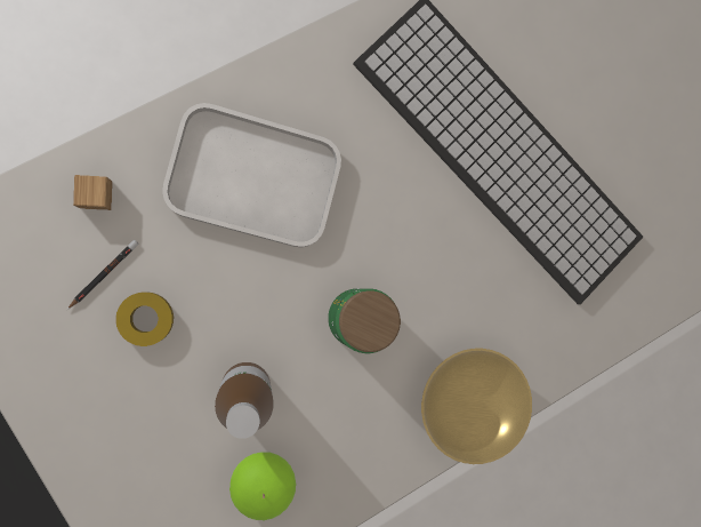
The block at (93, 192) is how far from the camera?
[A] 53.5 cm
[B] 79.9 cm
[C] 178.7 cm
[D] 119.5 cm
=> [B]
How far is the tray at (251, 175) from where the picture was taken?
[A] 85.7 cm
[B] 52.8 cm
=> [A]
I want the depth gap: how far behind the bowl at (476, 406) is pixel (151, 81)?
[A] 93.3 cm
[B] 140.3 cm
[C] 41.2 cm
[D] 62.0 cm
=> [D]
